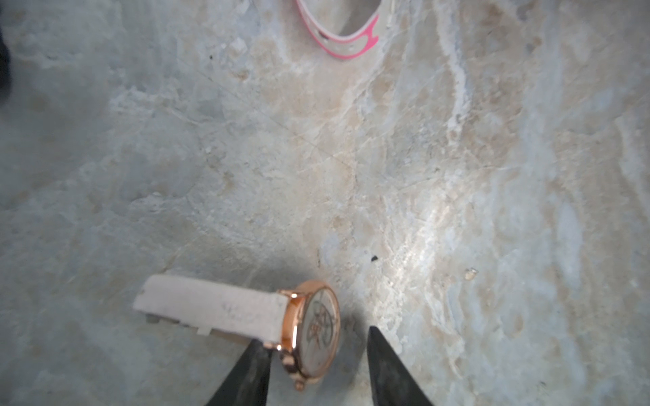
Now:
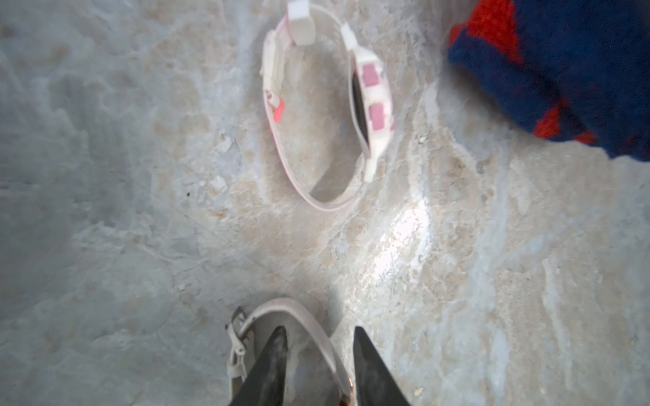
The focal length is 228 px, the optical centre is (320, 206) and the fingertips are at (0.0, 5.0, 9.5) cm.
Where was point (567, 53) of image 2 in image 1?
out of view
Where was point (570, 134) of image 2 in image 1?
out of view
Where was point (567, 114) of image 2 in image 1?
out of view
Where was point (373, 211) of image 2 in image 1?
[400, 67]
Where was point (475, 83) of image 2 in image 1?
out of view
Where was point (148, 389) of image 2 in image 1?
[180, 255]
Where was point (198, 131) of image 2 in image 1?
out of view
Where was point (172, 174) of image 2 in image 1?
[196, 38]
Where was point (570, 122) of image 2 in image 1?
out of view
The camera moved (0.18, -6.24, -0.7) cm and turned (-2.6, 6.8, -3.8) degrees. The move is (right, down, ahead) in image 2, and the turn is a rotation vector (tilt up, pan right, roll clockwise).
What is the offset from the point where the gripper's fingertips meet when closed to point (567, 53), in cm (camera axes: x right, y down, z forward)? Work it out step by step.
In image 1: out of view, so can't triangulate
Estimated depth: about 7.7 cm
Right of the camera: about 8.4 cm
Down from the camera: about -4.9 cm
From the fingertips = (right, down, depth) - fingertips = (8.4, -4.9, 7.7) - (0.0, 5.0, 9.5) = (8.4, -9.9, -1.8) cm
Between the fingers? no
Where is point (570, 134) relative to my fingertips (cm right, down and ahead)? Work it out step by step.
In image 1: out of view, so can't triangulate
Estimated depth: about 10.2 cm
Right of the camera: about 11.3 cm
Down from the camera: about -3.1 cm
From the fingertips = (right, down, depth) - fingertips = (11.3, -3.1, 10.2) - (0.0, 5.0, 9.5) = (11.3, -8.1, 0.7) cm
Between the fingers? no
